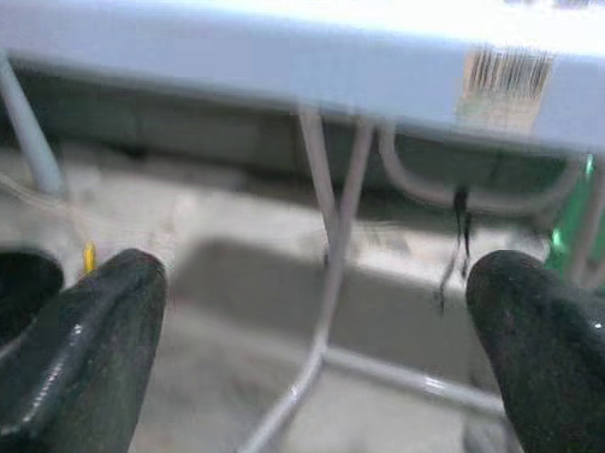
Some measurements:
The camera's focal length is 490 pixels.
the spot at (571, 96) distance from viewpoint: 19.5 cm
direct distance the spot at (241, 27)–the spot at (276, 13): 1.9 cm
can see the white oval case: no
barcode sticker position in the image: (505, 82)
